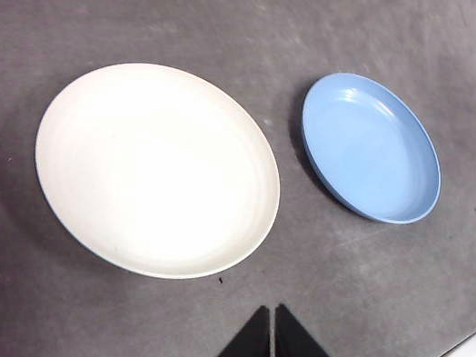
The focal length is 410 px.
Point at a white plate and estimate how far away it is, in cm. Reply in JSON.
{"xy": [158, 172], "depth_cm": 36.2}
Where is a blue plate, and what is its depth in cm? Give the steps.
Position in the image: (370, 149)
Edge pixels: (310, 89), (430, 210)
Size in the image = √((430 - 310)² + (210 - 89)²) = 170 px
Real size ≈ 19.9 cm
Depth = focal length × real size / size in the image = 410 × 19.9 / 170 = 48.0 cm
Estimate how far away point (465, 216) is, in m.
0.556
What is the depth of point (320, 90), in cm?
48.7
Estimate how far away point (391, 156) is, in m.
0.525
